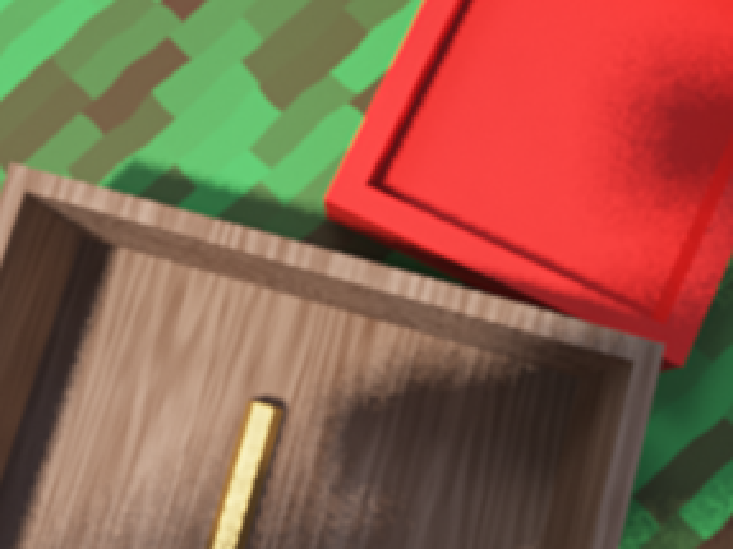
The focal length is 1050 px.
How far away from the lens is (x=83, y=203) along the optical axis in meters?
0.223

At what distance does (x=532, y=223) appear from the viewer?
0.907ft

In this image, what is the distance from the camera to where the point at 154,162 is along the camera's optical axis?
0.918 ft

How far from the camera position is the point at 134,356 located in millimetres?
268

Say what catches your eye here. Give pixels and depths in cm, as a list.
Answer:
- bin [136,430]: 26.5 cm
- tray [588,100]: 28.2 cm

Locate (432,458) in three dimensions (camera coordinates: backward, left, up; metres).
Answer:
(-0.266, -0.016, -0.046)

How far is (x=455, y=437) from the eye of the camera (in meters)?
0.267

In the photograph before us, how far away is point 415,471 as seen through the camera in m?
0.265

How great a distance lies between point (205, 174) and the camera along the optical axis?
28.0 centimetres

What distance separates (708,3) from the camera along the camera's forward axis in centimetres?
28.7
